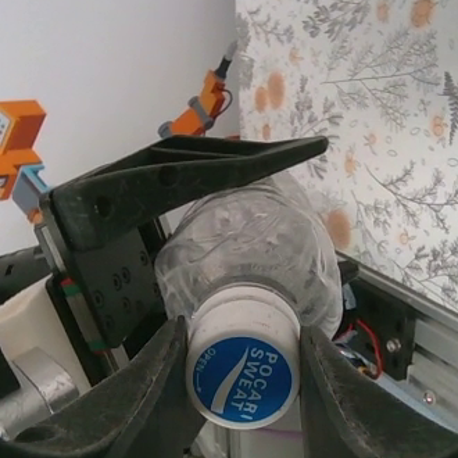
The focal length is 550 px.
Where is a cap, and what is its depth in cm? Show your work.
Location: (247, 379)
Edges: (241, 429), (245, 283)
Size in pixels = √((245 − 241)² + (429 − 283)²) = 146 px
Actual size ≈ 3.8 cm
Distance from the camera = focal length × actual size ÷ size in pixels = 550 × 3.8 ÷ 146 = 14.3 cm
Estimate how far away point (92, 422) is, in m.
0.079
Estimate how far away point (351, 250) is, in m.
0.520
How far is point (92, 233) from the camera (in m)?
0.182
